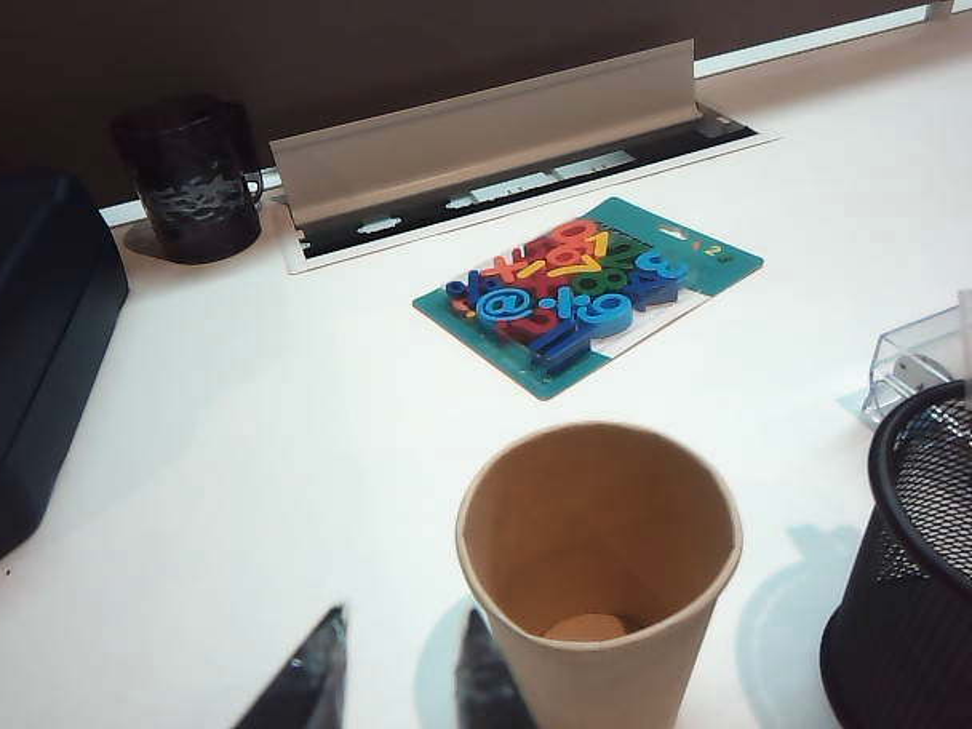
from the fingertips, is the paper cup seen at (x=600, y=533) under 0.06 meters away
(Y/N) N
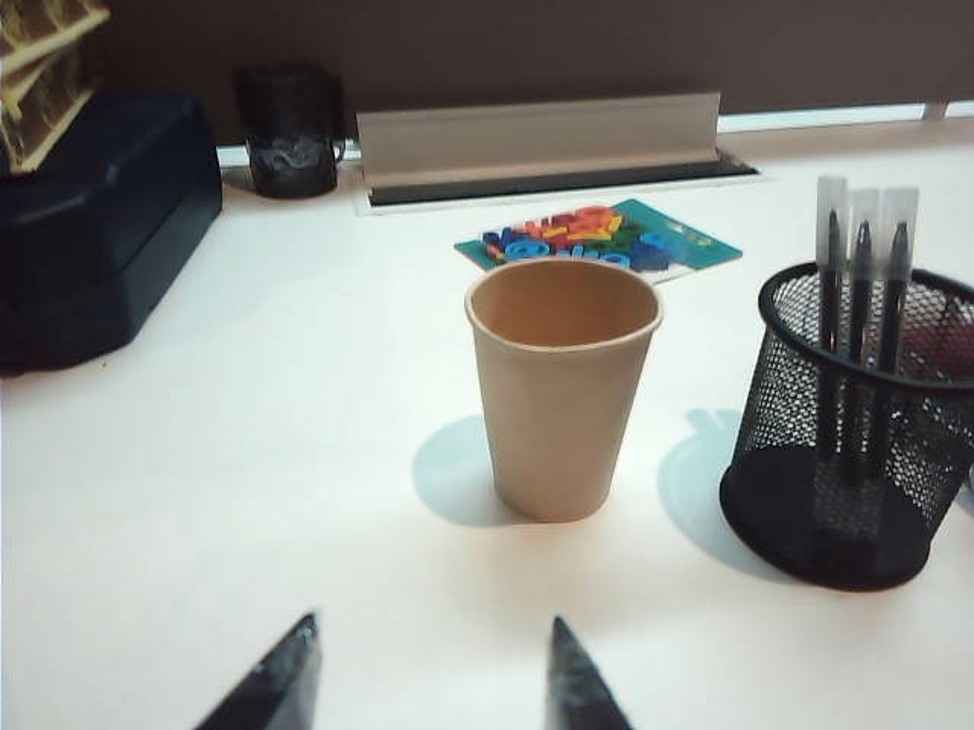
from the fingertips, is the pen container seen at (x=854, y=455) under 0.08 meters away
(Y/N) N
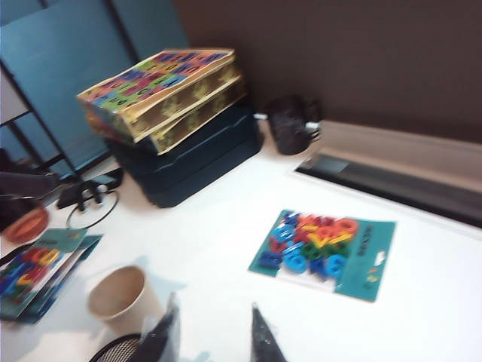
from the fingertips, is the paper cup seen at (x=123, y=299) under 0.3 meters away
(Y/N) N
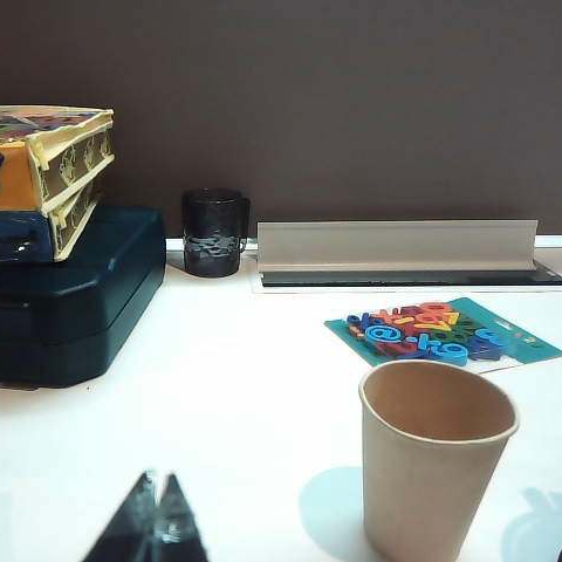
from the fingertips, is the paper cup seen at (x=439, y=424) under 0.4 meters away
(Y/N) Y
